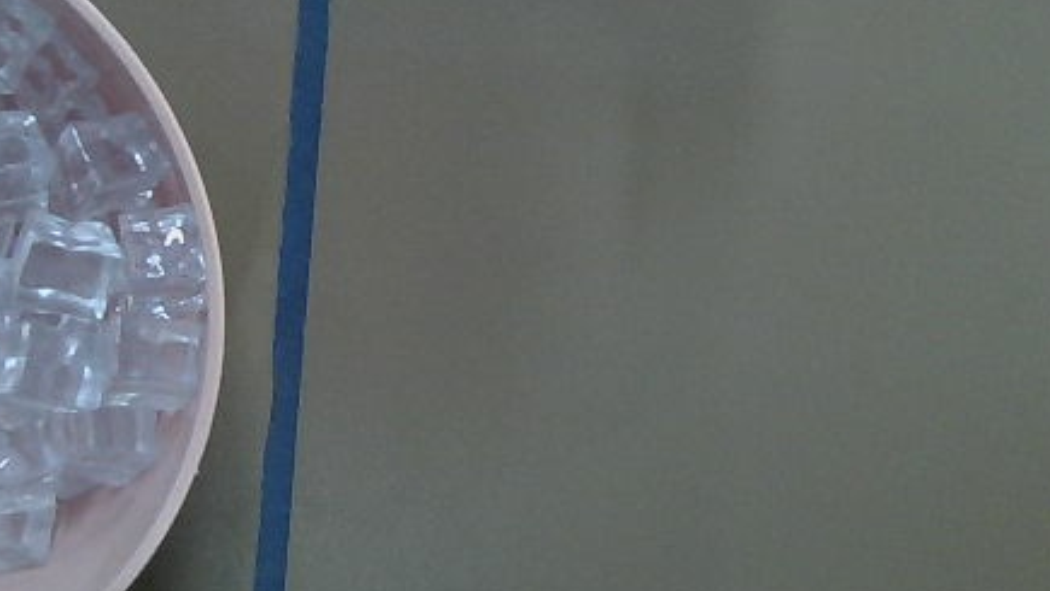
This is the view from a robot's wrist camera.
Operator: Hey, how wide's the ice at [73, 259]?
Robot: To fit around the ice at [73, 259], the fingers should spread 2.8cm.
